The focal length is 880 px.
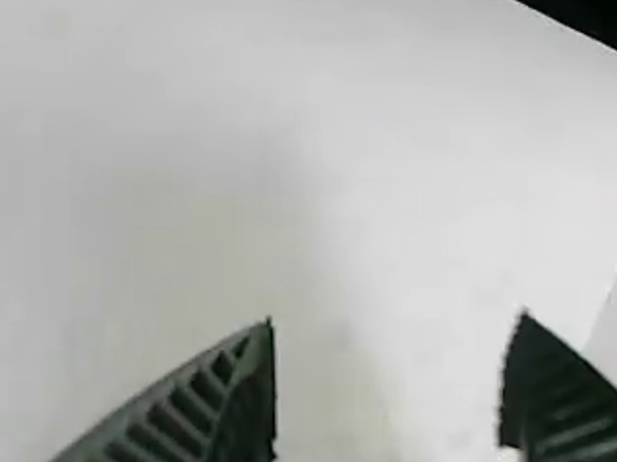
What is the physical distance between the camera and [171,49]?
0.385 m

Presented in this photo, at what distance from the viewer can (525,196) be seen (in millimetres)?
412

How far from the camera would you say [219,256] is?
14.39 inches

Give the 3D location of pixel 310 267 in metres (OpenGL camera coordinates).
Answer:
(0.001, -0.015, -0.374)

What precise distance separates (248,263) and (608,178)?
0.184 m

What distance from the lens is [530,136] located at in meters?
0.423

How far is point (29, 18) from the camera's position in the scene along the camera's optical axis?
0.372m

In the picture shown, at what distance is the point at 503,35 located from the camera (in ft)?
1.428

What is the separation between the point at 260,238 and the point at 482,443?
0.407 feet

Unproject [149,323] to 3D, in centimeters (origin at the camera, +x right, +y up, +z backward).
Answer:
(-6.2, -3.6, -35.0)

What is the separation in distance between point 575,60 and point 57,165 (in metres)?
0.260

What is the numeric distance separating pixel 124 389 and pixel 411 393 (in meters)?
0.116

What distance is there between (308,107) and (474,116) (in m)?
0.082

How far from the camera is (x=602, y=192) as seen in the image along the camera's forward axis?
423mm

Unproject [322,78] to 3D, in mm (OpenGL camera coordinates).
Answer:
(6, 71, -402)

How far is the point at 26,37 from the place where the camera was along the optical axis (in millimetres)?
369

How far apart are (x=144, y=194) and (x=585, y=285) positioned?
20.2cm

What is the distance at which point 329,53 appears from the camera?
1.334 ft
